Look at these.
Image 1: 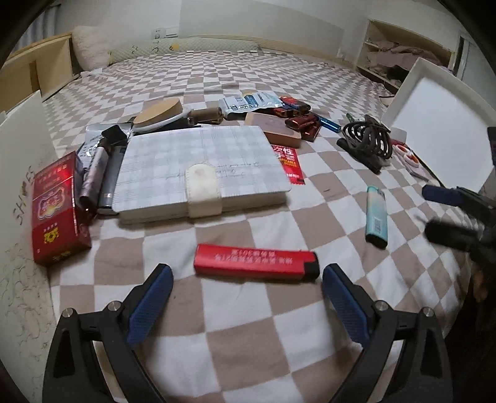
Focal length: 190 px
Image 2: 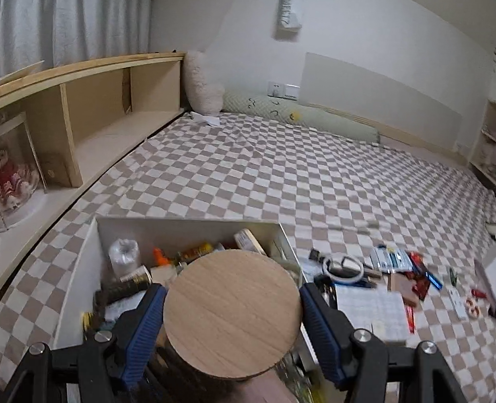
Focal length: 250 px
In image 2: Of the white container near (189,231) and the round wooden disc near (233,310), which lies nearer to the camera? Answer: That's the round wooden disc.
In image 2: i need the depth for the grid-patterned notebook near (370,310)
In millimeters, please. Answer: Maybe 341 mm.
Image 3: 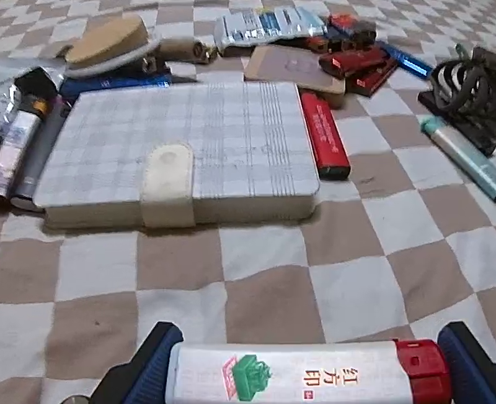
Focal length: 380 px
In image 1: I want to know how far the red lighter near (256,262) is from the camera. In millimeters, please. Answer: Roughly 111 mm.
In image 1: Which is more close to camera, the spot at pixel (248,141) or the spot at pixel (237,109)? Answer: That's the spot at pixel (248,141).
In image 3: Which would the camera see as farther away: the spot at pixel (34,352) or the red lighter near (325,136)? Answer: The red lighter near (325,136) is further.
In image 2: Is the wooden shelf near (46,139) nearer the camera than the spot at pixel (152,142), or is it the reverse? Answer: That's the wooden shelf near (46,139).
